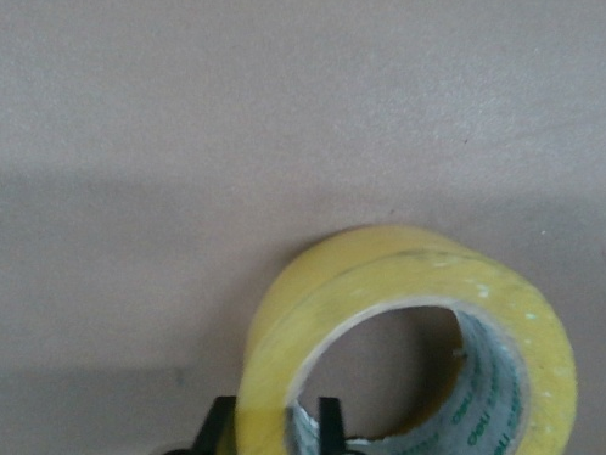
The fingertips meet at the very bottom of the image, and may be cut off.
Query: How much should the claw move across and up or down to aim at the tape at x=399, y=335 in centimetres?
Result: 4.7 right / 3.3 up
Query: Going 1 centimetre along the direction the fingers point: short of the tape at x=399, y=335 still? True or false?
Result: True
